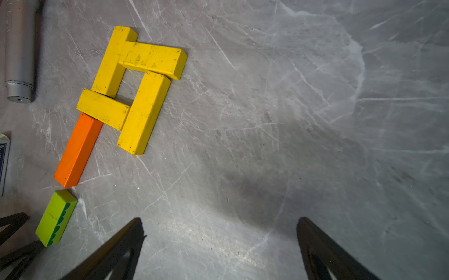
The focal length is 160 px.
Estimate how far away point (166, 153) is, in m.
0.180
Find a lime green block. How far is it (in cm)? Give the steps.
Position in the image: (52, 225)
Edge pixels: (44, 212), (67, 223)
Size in pixels = sqrt((67 - 44)^2 + (223 - 212)^2) = 25 px
Physical size: about 3.2 cm
Distance = focal length * physical size / size in pixels = 160 * 3.2 / 25 = 20.5 cm
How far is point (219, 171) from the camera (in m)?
0.158
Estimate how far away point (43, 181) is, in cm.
23.8
